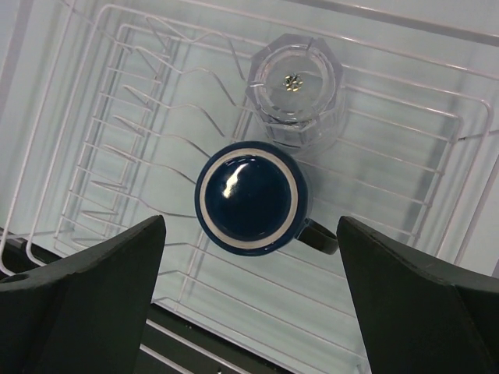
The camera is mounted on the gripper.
Q: What does the dark blue handled mug measure across in m?
A: 0.081 m
Q: What distance is the dish rack from the camera at in m?
A: 0.357 m
Q: How far from the camera would you say the dark blue handled mug is in m?
A: 0.215 m
